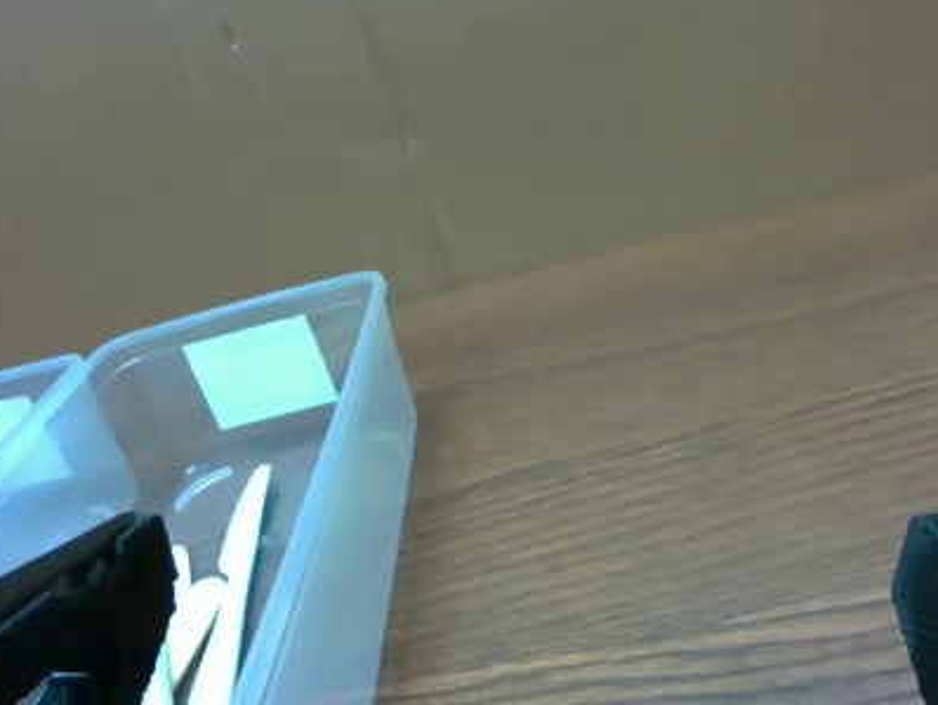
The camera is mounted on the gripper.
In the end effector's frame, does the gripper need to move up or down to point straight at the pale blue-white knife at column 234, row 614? down
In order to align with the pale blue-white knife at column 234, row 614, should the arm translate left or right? left
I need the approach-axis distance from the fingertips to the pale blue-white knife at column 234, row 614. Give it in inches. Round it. around 8 inches
